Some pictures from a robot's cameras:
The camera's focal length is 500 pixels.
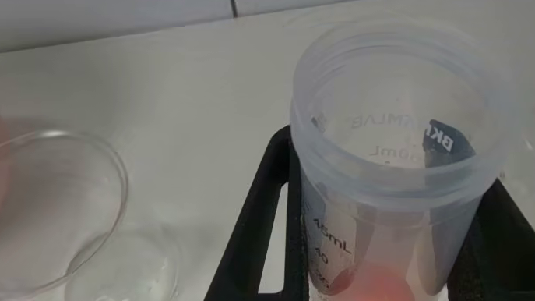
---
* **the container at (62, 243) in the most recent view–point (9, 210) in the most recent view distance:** 0.051 meters.
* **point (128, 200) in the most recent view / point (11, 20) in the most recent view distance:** 0.177 meters.
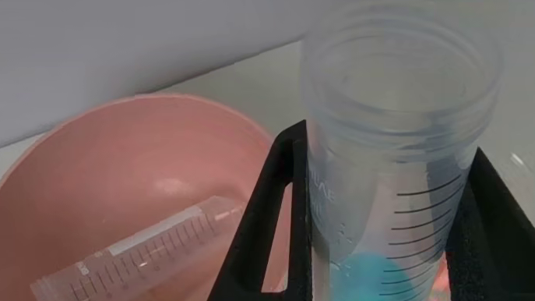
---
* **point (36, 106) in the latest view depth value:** 0.352 meters.
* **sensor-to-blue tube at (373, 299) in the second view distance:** 0.111 meters.
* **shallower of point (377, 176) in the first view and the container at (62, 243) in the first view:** Point (377, 176) in the first view.
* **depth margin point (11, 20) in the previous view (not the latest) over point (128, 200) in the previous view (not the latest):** 0.055 meters.
